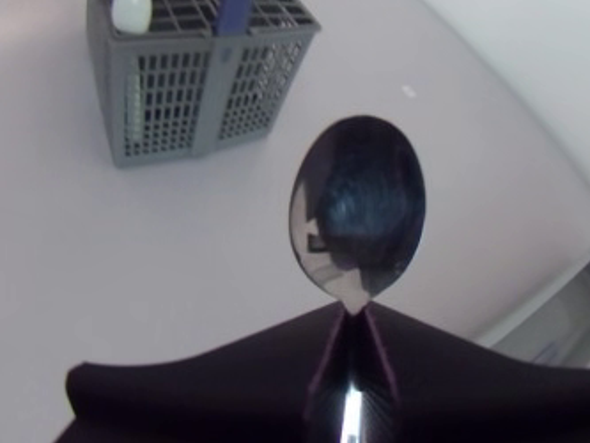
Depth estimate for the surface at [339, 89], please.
about 431 millimeters

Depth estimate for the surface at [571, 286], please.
about 379 millimeters

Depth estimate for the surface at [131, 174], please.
about 295 millimeters

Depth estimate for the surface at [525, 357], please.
about 310 millimeters

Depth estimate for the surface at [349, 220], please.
about 82 millimeters

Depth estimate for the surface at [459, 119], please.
about 484 millimeters

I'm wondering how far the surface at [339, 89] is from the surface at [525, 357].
about 340 millimeters

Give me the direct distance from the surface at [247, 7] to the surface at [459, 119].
about 365 millimeters

